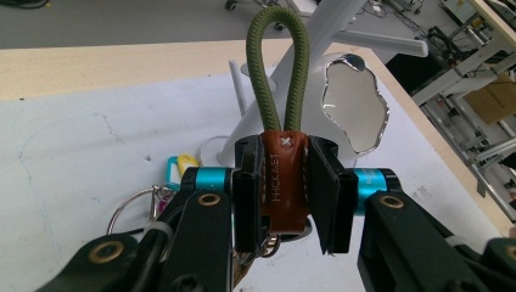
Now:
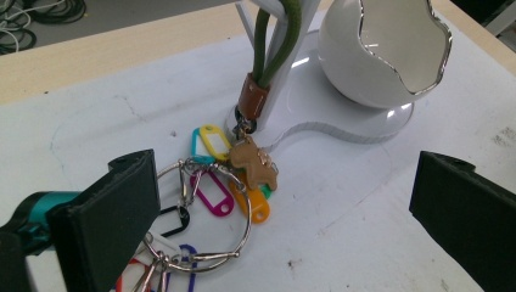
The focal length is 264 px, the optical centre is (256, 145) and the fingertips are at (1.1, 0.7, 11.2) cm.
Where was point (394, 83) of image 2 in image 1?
[344, 143]
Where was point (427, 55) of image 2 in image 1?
[370, 122]
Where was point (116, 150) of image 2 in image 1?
[89, 167]
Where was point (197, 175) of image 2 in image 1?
[168, 201]
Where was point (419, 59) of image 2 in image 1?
[364, 124]
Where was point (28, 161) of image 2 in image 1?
out of view
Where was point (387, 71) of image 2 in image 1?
[339, 132]
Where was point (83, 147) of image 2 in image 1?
[55, 160]
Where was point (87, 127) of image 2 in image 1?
[61, 140]
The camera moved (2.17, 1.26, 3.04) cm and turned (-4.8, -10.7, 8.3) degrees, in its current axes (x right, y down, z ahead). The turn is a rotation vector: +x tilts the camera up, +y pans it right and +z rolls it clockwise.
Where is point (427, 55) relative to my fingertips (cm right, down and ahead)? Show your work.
In image 1: (370, 122)
Lens distortion: small
With the camera's turn undone = (370, 122) rotated by (4.8, 10.7, -8.3) degrees = (430, 74)
Shift in y = 74 − 55 = 19 px
Pixels from centre = 74 − 145 = -71 px
Depth = (focal length × move down − pixels from centre × move ahead) ÷ shift = (264 × 1.26 − (-71) × 3.04) ÷ 19 = (332.64 − (-215.84)) ÷ 19 = 548.48 ÷ 19 = 28.9 cm
Right of the camera ≈ 18.9 cm
Down from the camera ≈ -9.9 cm
From the fingertips = (right, down, depth) − fingertips = (18.9, -9.9, 28.9) − (1.1, 0.7, 11.2) = (17.8, -10.6, 17.7) cm
Between the fingers? no
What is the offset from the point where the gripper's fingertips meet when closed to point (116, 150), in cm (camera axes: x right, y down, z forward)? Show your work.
In image 1: (89, 167)
Lens distortion: small
With the camera's turn undone = (89, 167) rotated by (4.8, 10.7, -8.3) degrees = (155, 162)
Shift in x = 155 − 116 = 39 px
Pixels from centre = 155 − 256 = -101 px
Depth = (focal length × move right − pixels from centre × move ahead) ÷ shift = (264 × 2.17 − (-101) × 3.04) ÷ 39 = (572.88 − (-307.04)) ÷ 39 = 879.92 ÷ 39 = 22.6 cm
Right of the camera = (x − centre x) × depth ÷ focal length = (116 − 256) × 22.6 ÷ 264 = -12.0 cm
Down from the camera = (y − centre y) × depth ÷ focal length = (150 − 145) × 22.6 ÷ 264 = 0.4 cm
From the fingertips = (right, down, depth) − fingertips = (-12.0, 0.4, 22.6) − (1.1, 0.7, 11.2) = (-13.1, -0.3, 11.4) cm
Between the fingers? no
